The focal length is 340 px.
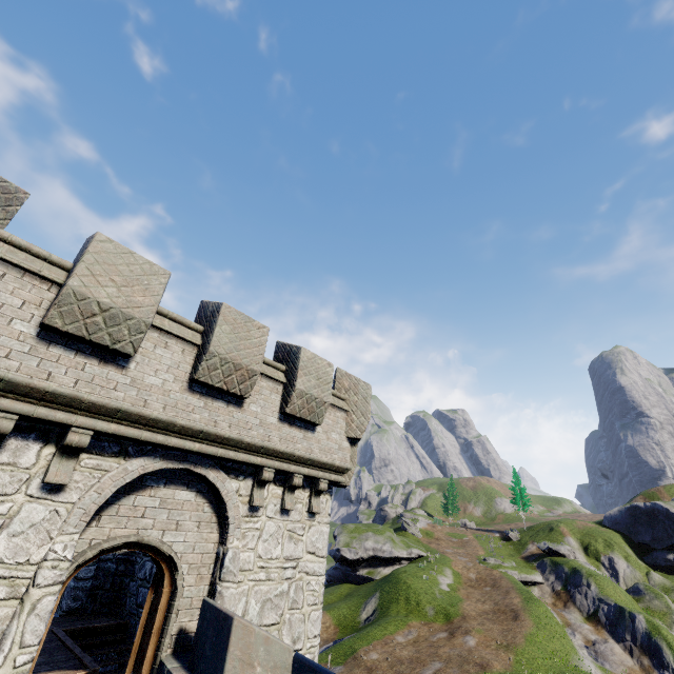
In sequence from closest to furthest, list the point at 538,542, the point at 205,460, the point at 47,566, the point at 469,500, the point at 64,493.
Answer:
the point at 47,566 → the point at 64,493 → the point at 205,460 → the point at 538,542 → the point at 469,500

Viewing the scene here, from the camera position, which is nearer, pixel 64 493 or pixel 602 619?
pixel 64 493

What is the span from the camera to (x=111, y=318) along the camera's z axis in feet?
18.8

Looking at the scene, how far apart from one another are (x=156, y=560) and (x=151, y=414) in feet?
9.96

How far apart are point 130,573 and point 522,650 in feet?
106

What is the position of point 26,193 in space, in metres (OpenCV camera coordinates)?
(-5.36, -2.48, 5.82)

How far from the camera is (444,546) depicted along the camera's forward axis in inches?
2114

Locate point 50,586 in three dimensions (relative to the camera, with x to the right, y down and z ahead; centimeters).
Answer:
(-418, 363, 491)

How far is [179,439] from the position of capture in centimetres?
666

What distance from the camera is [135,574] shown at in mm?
11812

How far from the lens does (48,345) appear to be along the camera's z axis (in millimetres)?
5355

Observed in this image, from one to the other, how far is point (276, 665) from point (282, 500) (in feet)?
10.9

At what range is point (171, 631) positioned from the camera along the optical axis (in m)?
6.25

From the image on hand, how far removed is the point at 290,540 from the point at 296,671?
472 cm

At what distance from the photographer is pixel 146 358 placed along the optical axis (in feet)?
21.2

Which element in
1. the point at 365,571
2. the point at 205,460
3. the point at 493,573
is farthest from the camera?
the point at 365,571

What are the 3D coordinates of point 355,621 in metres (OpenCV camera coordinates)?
(2.03, 31.30, 37.03)

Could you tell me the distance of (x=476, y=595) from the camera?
37.6 meters

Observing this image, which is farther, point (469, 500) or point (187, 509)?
point (469, 500)

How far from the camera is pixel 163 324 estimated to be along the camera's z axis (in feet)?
22.2

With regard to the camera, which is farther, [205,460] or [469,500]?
[469,500]

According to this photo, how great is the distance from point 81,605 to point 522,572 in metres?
51.6

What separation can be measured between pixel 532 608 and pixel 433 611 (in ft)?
31.6
